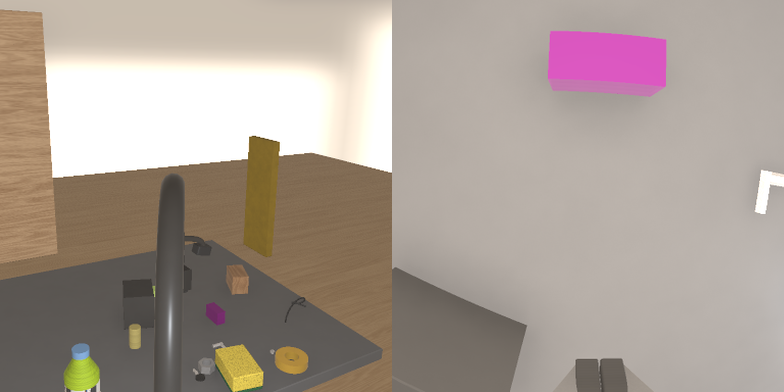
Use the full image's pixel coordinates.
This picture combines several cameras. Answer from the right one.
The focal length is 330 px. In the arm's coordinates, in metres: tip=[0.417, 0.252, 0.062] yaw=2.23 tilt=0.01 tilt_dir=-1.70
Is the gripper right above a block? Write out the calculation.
Block: at (606, 63)
Where the gripper would land: (590, 280)
Gap right in the image ≈ 0.004 m
Gap up in the image ≈ 0.118 m
Image right, in the arm's axes = (cos(yaw), sin(yaw)) = (cos(2.23), sin(2.23)) = (-0.612, 0.790)
Image up, in the arm's axes = (-sin(yaw), cos(yaw)) = (-0.790, -0.612)
Move = gap right × image right + gap up × image up = 0.004 × (-0.612, 0.790) + 0.118 × (-0.790, -0.612) = (-0.096, -0.069) m
Target = tip + move = (0.417, 0.252) + (-0.096, -0.069) = (0.321, 0.183) m
Length of the move = √((-0.096)² + (-0.069)²) = 0.118 m
Lined up (within 0.02 m)? 0.118 ≥ 0.02, so no
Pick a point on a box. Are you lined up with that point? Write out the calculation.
Box: at (414, 363)
Where the gripper would land: (590, 280)
Gap right in the image ≈ -0.083 m
Gap up in the image ≈ -0.014 m
Image right, in the arm's axes = (cos(yaw), sin(yaw)) = (cos(2.23), sin(2.23)) = (-0.612, 0.790)
Image up, in the arm's axes = (-sin(yaw), cos(yaw)) = (-0.790, -0.612)
Move = gap right × image right + gap up × image up = -0.083 × (-0.612, 0.790) + (-0.014) × (-0.790, -0.612) = (0.062, -0.057) m
Target = tip + move = (0.417, 0.252) + (0.062, -0.057) = (0.479, 0.195) m
Length of the move = √(0.062² + (-0.057)²) = 0.084 m
Lined up (within 0.02 m)? 0.084 ≥ 0.02, so no
